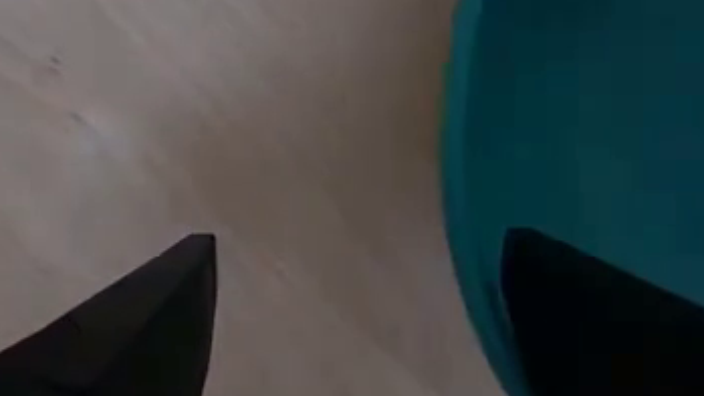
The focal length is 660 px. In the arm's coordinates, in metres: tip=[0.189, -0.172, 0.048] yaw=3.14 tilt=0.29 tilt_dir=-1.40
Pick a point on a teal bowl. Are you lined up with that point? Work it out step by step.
Teal bowl: at (688, 93)
Where the gripper would land: (345, 194)
Gap right in the image ≈ 0.079 m
Gap up in the image ≈ 0.025 m
Image right, in the arm's axes = (cos(yaw), sin(yaw)) = (cos(3.14), sin(3.14)) = (-1.000, 0.002)
Image up, in the arm's axes = (-sin(yaw), cos(yaw)) = (-0.002, -1.000)
Move = gap right × image right + gap up × image up = 0.079 × (-1.000, 0.002) + 0.025 × (-0.002, -1.000) = (-0.079, -0.025) m
New position = tip + move = (0.189, -0.172) + (-0.079, -0.025) = (0.110, -0.197) m
Length of the move = √((-0.079)² + (-0.025)²) = 0.083 m
Lined up (within 0.02 m)? 0.083 ≥ 0.02, so no
